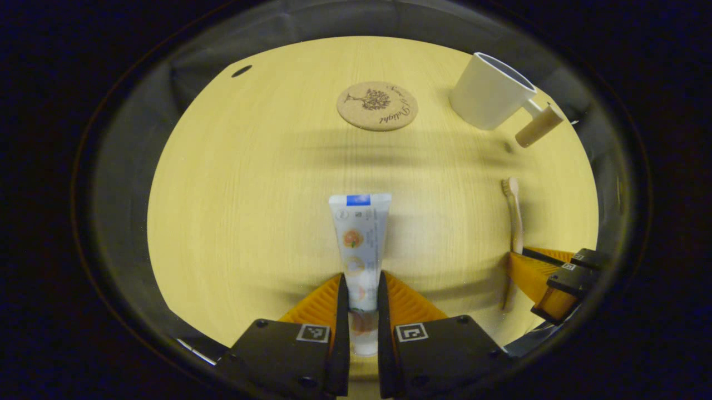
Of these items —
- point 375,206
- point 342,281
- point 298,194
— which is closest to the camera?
point 375,206

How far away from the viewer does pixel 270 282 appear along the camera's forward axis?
5.55 inches

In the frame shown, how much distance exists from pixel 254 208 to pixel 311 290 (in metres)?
0.10

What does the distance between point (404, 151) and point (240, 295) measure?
0.24 m

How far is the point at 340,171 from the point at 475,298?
0.660 ft

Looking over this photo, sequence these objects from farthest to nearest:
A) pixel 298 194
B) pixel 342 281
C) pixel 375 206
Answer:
1. pixel 298 194
2. pixel 342 281
3. pixel 375 206

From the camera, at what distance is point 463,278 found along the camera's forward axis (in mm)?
134

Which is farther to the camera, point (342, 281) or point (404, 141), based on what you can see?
point (404, 141)

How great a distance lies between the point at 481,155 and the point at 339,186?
0.523 ft

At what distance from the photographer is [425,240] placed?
0.14m

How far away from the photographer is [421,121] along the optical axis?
0.16 m

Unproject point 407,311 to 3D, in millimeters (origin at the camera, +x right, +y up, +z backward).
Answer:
(30, -73, -86)

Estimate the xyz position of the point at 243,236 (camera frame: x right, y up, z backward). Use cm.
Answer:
(-11.3, -3.6, -15.0)

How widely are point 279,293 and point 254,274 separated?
0.03 m

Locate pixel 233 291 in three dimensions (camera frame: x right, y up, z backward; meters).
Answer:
(-0.137, -0.109, -0.139)

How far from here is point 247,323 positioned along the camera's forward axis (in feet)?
0.43

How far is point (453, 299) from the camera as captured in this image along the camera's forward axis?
13.1 centimetres

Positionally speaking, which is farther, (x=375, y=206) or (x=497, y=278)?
(x=497, y=278)

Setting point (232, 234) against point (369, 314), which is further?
point (232, 234)

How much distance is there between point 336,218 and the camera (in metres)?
0.10

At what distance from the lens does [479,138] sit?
158mm

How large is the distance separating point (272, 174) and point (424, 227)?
0.505 ft

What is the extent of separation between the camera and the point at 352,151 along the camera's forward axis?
16.0cm
